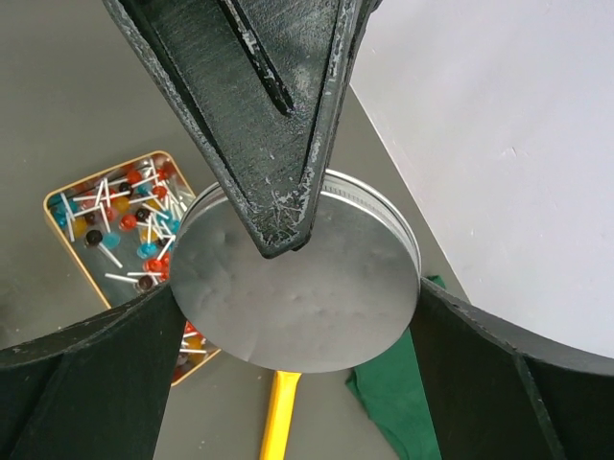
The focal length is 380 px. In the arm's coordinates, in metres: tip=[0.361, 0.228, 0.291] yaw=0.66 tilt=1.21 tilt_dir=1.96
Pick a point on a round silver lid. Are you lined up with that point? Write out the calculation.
Round silver lid: pixel (327, 306)
Going straight down, the gripper lands at: (297, 284)
Gap right in the picture ~ -0.007 m (measured parallel to the ground, though from here the point appears right of the landing spot)
Gap up in the picture ~ -0.009 m
Picture right, in the arm's axes = (cos(yaw), sin(yaw)) = (cos(0.66), sin(0.66)) = (0.790, 0.613)
Picture up, in the arm's axes = (-sin(yaw), cos(yaw)) = (-0.613, 0.790)
Move = gap right * picture right + gap up * picture up = -0.007 * (0.790, 0.613) + (-0.009) * (-0.613, 0.790) = (0.000, -0.011) m
New position = tip + move = (0.361, 0.228) + (0.000, -0.011) = (0.361, 0.217) m
Distance to move = sqrt(0.000**2 + (-0.011)**2) = 0.011 m
Lined up (within 0.02 m)? 0.011 < 0.02, so yes
